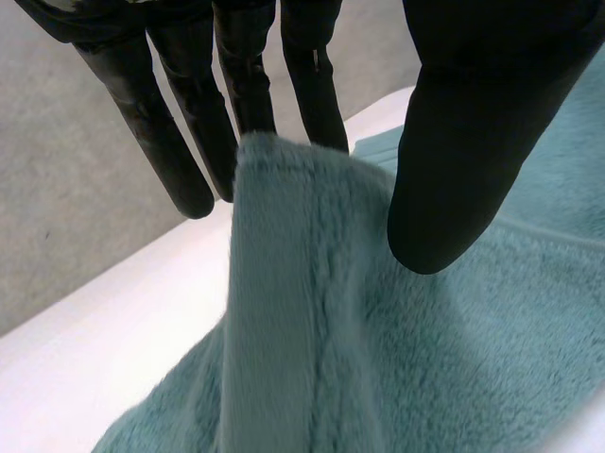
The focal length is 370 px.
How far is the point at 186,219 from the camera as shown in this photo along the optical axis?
2.365 ft

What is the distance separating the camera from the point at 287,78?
0.817 m

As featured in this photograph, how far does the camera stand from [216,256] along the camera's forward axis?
1.814ft

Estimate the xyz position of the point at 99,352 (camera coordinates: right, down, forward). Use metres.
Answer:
(-0.236, 0.143, 0.427)

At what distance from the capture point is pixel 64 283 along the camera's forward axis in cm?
61.3

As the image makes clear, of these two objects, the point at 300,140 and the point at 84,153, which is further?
the point at 300,140

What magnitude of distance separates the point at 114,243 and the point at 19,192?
0.158m

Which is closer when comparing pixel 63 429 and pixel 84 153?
pixel 63 429

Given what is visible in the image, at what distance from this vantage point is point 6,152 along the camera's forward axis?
55.2 cm

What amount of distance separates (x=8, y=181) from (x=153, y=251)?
0.767 feet

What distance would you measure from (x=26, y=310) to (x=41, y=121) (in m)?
0.301

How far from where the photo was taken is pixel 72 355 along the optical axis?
44.1 cm

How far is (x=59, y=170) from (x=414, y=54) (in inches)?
36.92

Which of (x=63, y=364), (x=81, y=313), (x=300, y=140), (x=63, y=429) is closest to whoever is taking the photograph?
(x=63, y=429)

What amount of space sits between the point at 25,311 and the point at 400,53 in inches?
40.84

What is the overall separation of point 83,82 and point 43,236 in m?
0.258

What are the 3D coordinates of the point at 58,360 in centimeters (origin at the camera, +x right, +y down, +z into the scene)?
(-29.4, 15.8, 44.0)

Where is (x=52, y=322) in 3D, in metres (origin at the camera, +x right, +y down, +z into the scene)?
(-0.372, 0.138, 0.545)

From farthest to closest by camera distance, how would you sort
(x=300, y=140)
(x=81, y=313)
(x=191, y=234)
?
1. (x=300, y=140)
2. (x=191, y=234)
3. (x=81, y=313)

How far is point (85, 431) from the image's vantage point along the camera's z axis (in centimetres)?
32.5

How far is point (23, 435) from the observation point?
0.344 metres

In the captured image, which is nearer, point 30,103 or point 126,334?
point 126,334

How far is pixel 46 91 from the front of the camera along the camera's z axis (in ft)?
1.876
